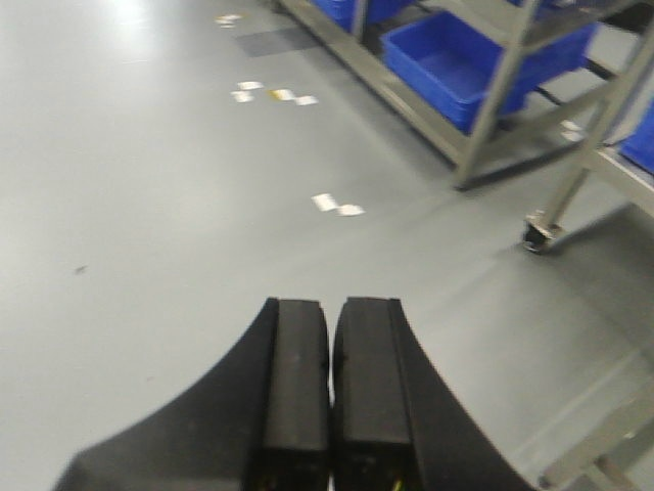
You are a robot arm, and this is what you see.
<question>Judge whether point (35, 254) lies more than 0.8 meters away from the camera.
A. Yes
B. No</question>
<answer>A</answer>
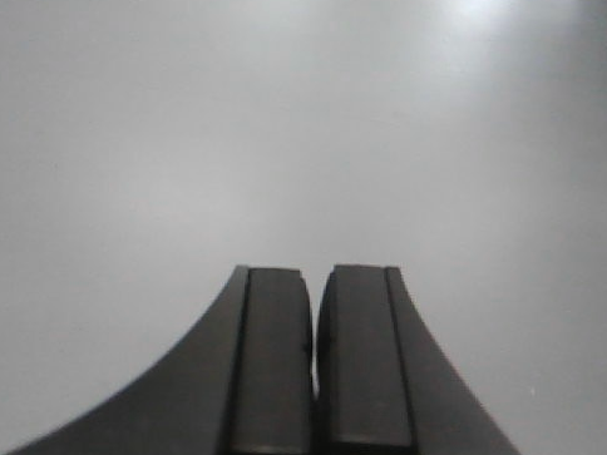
<question>Judge whether point (320, 386) lies more than 0.16 meters away from the camera.
A. No
B. Yes</question>
<answer>A</answer>
